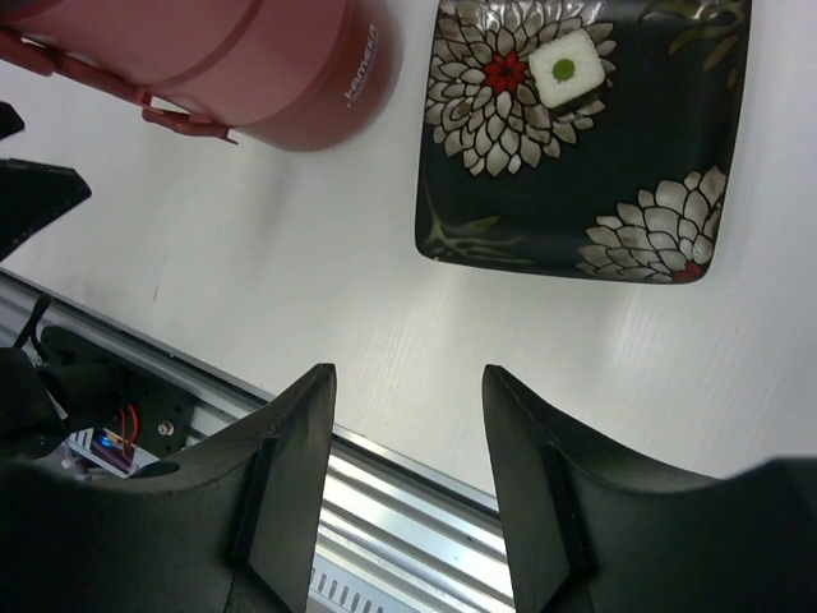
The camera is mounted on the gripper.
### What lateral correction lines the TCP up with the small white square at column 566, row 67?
right by 0.098 m

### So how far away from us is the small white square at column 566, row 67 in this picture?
approximately 0.312 m

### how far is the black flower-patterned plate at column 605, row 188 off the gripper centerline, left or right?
right by 0.129 m

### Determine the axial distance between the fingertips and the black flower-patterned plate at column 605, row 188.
approximately 0.191 m

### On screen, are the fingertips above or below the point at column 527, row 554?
above

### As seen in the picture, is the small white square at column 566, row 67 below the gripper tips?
no

